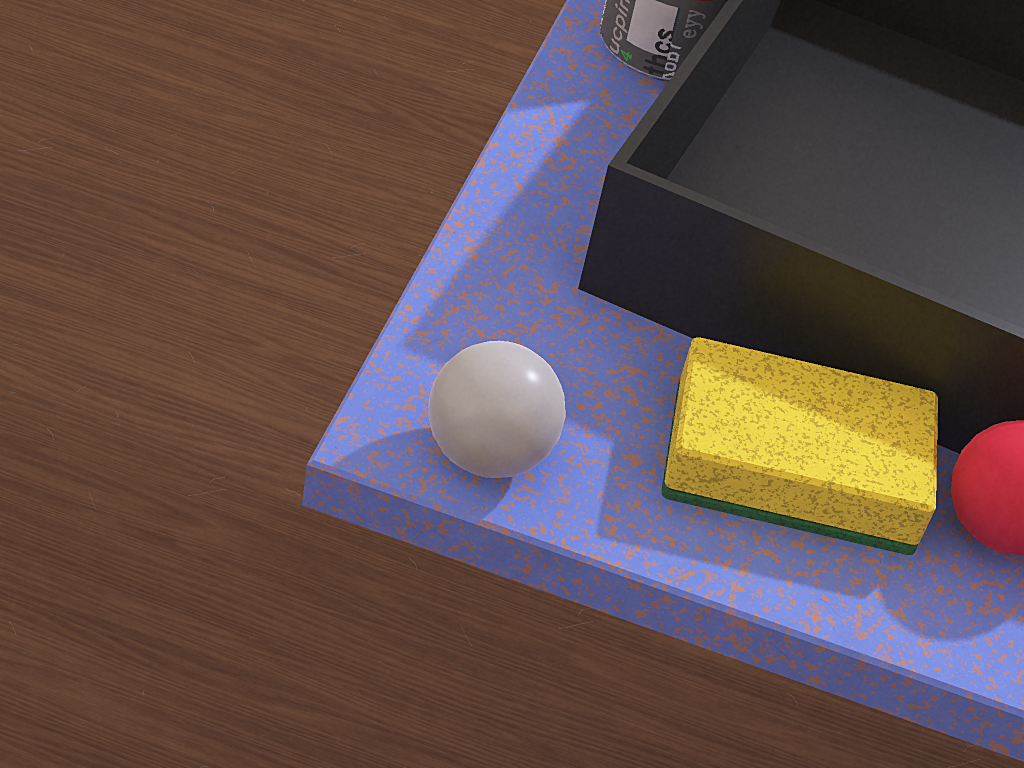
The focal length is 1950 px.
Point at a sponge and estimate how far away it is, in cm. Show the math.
Position in the image: (803, 446)
Opposite edges: (673, 416), (936, 476)
Span in the image = √((936 - 673)² + (476 - 416)²) = 270 px
True span ≈ 11.2 cm
Depth = focal length × true span / span in the image = 1950 × 11.2 / 270 = 80.9 cm
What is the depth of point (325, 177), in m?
2.14
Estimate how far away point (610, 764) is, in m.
1.67
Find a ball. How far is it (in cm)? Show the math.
Position in the image: (496, 409)
Opposite edges: (428, 409), (564, 409)
Span in the image = 564 - 428 = 136 px
True span ≈ 5.5 cm
Depth = focal length × true span / span in the image = 1950 × 5.5 / 136 = 78.9 cm
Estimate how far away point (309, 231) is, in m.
2.08
